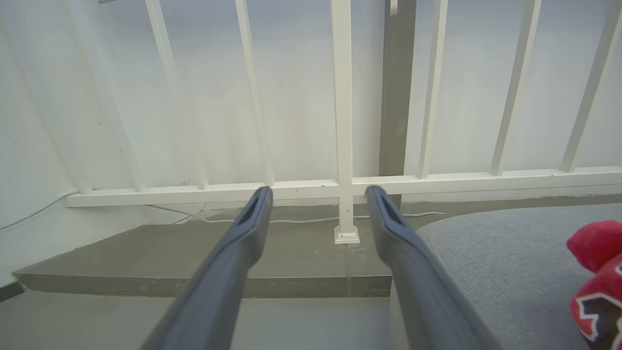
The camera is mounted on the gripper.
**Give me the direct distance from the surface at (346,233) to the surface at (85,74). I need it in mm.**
It's about 893 mm.

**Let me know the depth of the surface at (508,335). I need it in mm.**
The camera is 193 mm from the surface at (508,335).

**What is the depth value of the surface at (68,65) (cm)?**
Its depth is about 62.8 cm.

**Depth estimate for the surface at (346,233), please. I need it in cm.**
About 69.7 cm from the camera.

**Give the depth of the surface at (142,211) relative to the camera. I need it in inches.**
Estimated at 33.9 in.

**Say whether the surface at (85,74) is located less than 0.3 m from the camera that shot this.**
no

